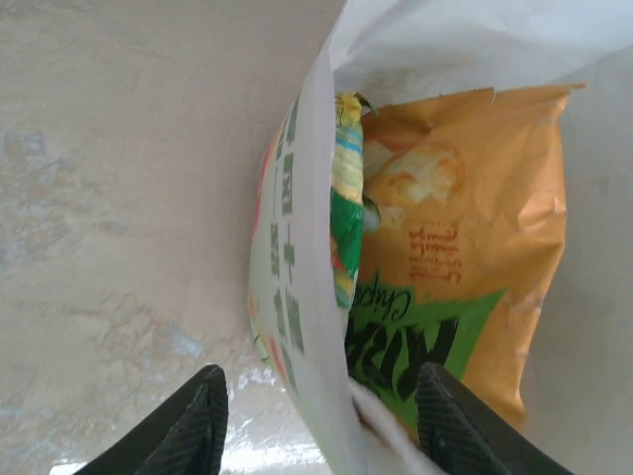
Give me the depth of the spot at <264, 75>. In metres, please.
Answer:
Looks like 0.343 m.
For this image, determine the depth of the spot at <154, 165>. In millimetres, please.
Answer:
About 316 mm from the camera.
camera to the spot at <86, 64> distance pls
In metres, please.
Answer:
I'd say 0.302 m.
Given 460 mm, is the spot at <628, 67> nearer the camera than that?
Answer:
Yes.
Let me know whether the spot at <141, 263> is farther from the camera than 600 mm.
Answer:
No.
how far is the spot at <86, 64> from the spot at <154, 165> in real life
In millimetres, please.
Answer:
Looks like 85 mm.
